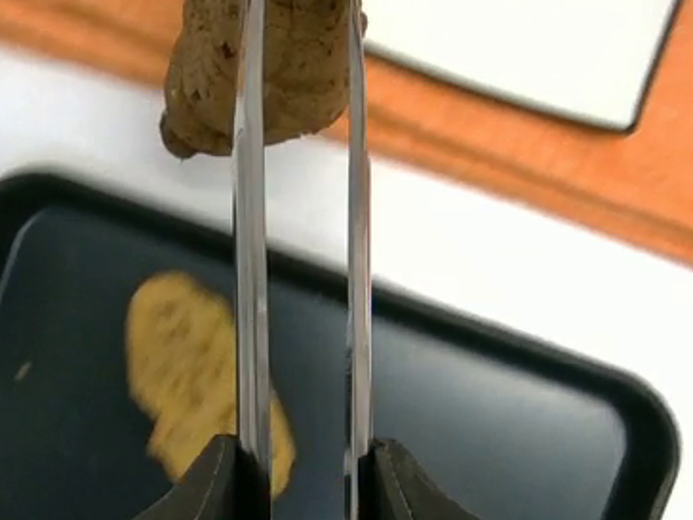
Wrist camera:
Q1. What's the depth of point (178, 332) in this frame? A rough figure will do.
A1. 33 cm

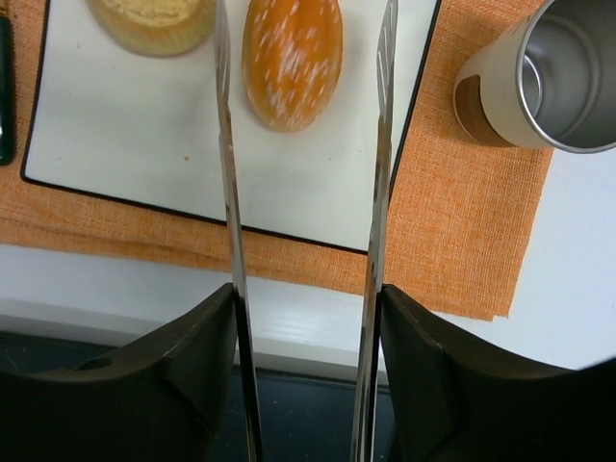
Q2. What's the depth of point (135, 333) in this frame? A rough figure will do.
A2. 27 cm

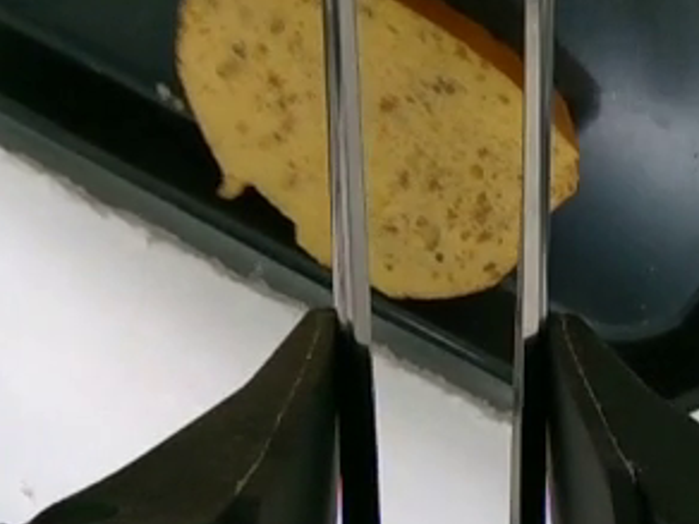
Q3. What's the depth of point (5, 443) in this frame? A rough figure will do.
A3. 40 cm

